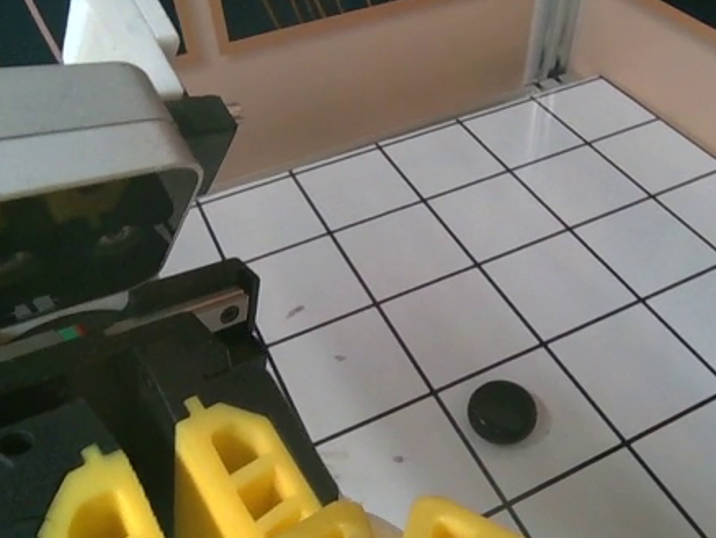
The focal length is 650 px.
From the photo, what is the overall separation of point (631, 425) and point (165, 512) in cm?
39.3

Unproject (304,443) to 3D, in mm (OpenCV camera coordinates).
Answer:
(-12, 39, 144)

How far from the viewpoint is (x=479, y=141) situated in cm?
70.4

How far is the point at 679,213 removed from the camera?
0.61 m

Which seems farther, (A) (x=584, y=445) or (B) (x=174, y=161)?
(A) (x=584, y=445)

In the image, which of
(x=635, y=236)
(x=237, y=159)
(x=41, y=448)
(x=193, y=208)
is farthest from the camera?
(x=237, y=159)

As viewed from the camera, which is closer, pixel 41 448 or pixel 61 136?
pixel 61 136

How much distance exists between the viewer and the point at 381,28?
71.7 centimetres

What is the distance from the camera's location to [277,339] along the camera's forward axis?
1.731 ft

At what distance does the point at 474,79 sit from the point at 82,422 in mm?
764

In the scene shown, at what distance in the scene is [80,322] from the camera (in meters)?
0.15

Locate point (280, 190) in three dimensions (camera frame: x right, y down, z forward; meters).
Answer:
(-0.078, -0.079, 0.662)

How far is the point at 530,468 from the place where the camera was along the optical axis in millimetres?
436

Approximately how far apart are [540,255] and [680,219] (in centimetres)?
14.7

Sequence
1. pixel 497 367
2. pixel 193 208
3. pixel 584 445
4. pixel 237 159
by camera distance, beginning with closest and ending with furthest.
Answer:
pixel 584 445 < pixel 497 367 < pixel 193 208 < pixel 237 159

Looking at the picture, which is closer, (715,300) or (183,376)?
(183,376)

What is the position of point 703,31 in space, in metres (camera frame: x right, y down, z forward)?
(0.341, -0.234, 0.635)

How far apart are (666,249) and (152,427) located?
0.54 meters

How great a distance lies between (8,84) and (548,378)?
0.45m

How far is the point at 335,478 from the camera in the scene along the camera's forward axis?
440 millimetres

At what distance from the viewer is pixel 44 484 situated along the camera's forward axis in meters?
0.12

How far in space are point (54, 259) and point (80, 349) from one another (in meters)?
0.04

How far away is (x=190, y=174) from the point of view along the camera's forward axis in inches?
4.17
